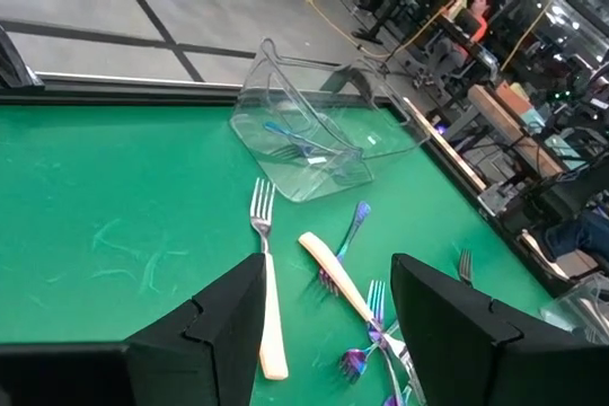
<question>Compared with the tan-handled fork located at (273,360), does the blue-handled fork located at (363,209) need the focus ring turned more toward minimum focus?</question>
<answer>no</answer>
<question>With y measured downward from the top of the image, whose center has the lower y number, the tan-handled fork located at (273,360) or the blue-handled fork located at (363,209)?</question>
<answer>the blue-handled fork</answer>
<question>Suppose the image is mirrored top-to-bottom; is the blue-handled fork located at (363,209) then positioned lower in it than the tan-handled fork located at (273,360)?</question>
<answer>yes</answer>
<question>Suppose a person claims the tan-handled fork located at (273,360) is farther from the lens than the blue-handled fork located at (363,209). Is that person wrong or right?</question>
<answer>wrong</answer>
